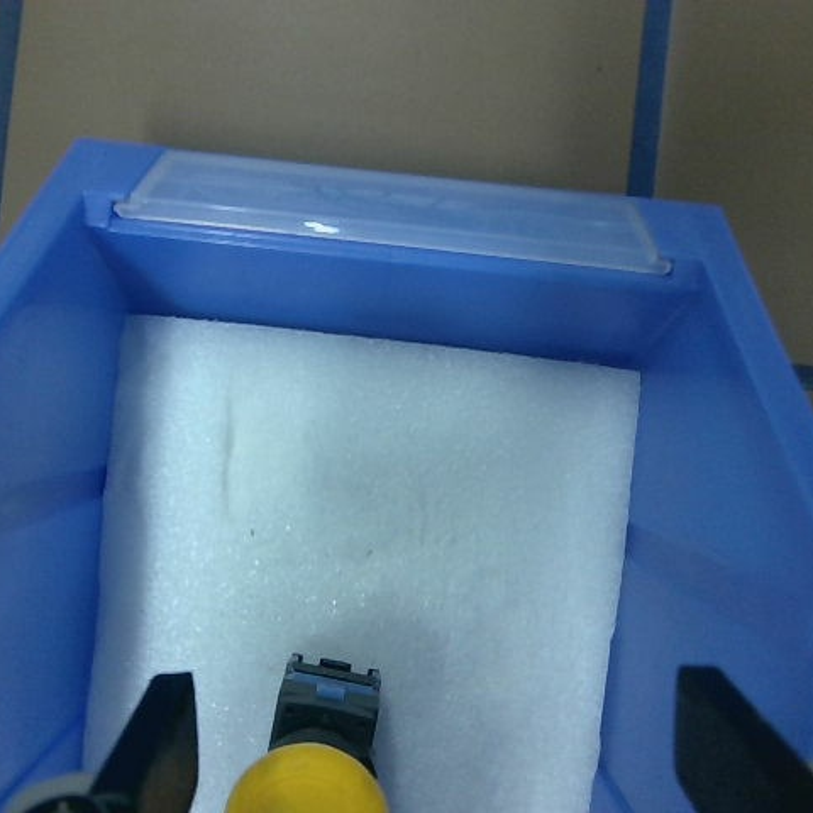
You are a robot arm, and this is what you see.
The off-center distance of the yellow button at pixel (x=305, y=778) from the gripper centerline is 2.7 centimetres to the left.
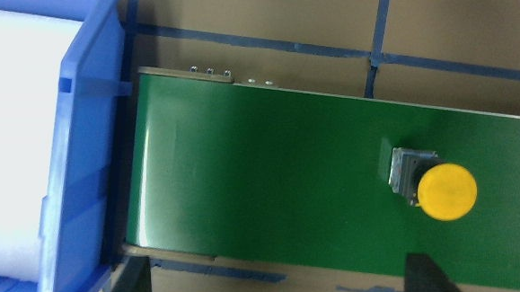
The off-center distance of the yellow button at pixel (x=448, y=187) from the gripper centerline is 13.1 centimetres to the right.
